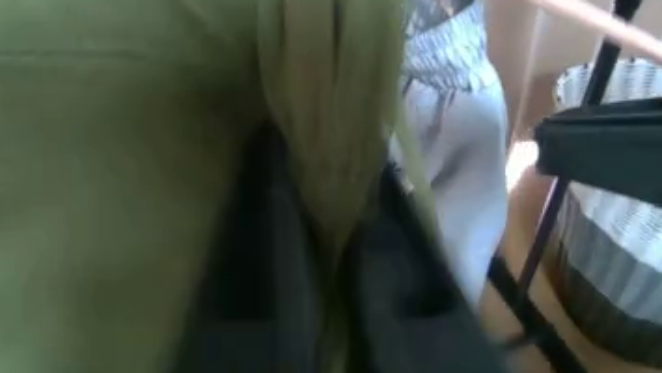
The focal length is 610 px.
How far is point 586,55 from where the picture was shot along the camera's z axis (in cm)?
116.5

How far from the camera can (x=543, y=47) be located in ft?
3.611

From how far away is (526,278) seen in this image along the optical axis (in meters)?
1.219

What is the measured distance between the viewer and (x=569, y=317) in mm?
1271

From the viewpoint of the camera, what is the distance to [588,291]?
3.817ft

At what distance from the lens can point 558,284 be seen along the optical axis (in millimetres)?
1259

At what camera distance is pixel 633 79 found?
108.7 centimetres
